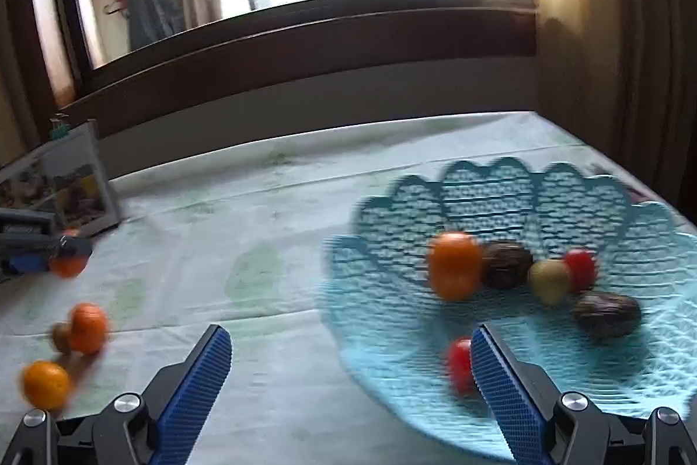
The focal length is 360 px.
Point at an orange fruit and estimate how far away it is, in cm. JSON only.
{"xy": [453, 259], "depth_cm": 19.8}
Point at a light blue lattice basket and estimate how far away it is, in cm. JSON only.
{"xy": [382, 312], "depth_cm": 18.6}
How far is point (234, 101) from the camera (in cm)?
70.5
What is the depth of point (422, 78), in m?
0.713
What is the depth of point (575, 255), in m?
0.190
